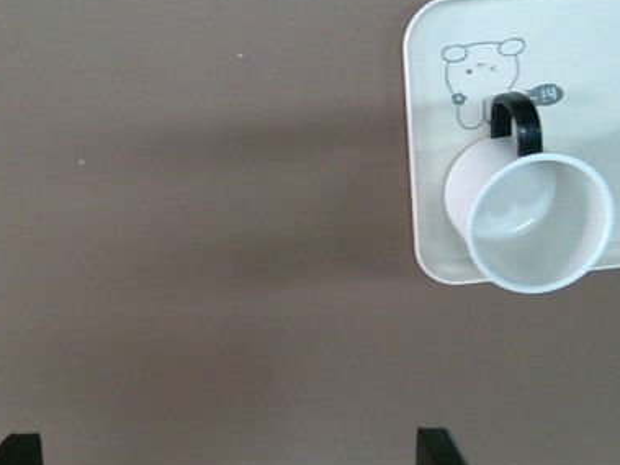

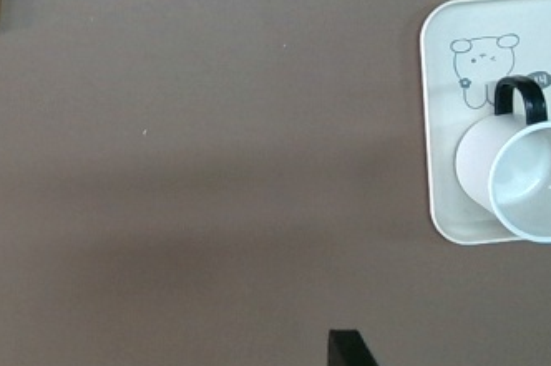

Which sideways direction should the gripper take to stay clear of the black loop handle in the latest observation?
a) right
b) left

b

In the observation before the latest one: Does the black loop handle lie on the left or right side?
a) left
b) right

b

